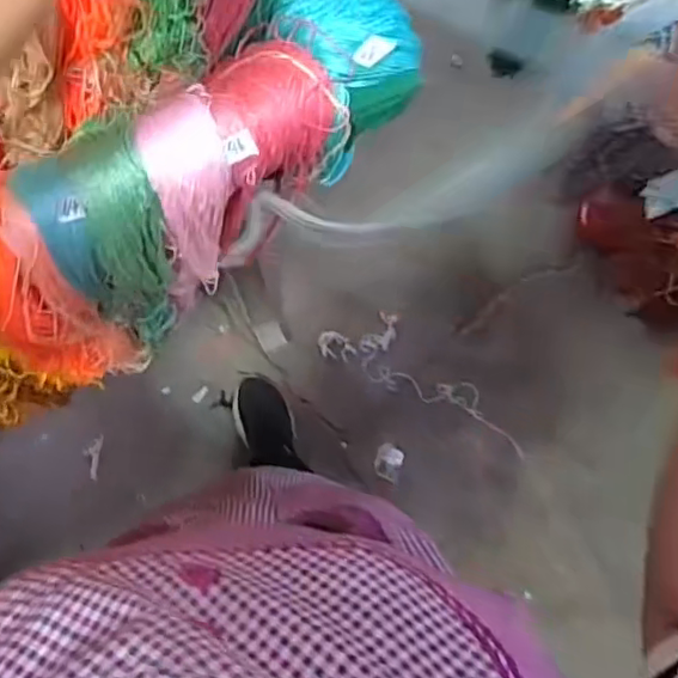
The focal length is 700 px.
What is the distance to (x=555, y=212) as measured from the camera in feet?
4.49

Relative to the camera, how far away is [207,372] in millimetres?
1356

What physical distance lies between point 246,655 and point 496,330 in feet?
4.08

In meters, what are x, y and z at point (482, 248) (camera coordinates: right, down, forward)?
(0.268, -0.187, 1.440)

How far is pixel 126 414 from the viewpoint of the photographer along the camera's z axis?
1332mm

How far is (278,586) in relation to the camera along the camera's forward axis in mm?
301

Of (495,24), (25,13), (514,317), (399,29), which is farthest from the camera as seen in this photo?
(514,317)

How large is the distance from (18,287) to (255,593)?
0.25m

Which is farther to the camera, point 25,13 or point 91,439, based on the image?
point 91,439

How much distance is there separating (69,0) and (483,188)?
1055 millimetres

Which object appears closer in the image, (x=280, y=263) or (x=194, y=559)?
(x=194, y=559)

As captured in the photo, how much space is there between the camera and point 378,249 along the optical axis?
140.2cm

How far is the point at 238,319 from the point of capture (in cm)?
135.0

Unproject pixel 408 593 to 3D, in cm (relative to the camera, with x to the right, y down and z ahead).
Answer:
(2.3, 9.6, 31.2)

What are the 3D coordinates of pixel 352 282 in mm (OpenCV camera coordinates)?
(19, -116, 1406)

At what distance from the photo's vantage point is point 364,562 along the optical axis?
12.61 inches

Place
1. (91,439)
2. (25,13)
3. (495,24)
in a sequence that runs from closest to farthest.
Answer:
(25,13)
(495,24)
(91,439)

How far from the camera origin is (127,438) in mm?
1337

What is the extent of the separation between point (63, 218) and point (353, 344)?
3.337 feet

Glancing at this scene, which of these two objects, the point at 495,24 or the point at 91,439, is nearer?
the point at 495,24

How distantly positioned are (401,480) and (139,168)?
1.07 m

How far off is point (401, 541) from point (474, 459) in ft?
2.91

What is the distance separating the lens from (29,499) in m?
1.29
